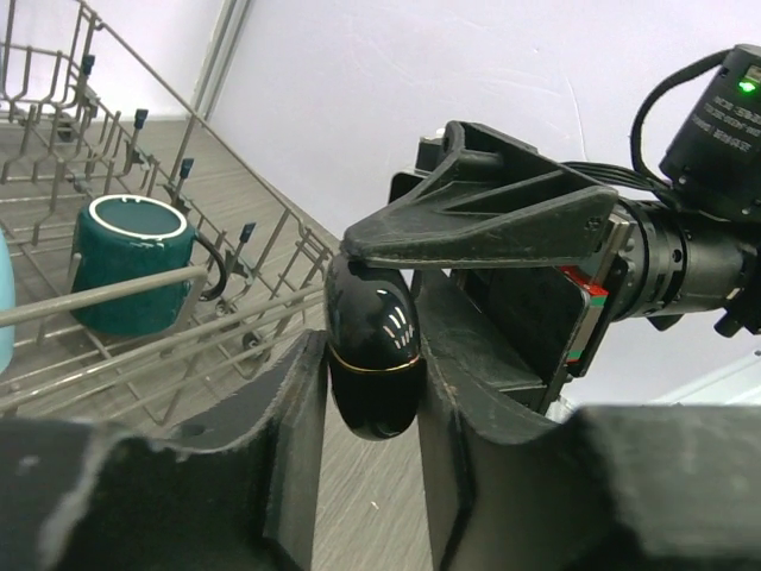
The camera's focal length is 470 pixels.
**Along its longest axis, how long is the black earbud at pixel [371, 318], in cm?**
approx. 4.4 centimetres

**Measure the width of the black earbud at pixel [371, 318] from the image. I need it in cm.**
approx. 2.2 centimetres

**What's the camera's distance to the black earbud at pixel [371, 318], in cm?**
approx. 11.2 centimetres

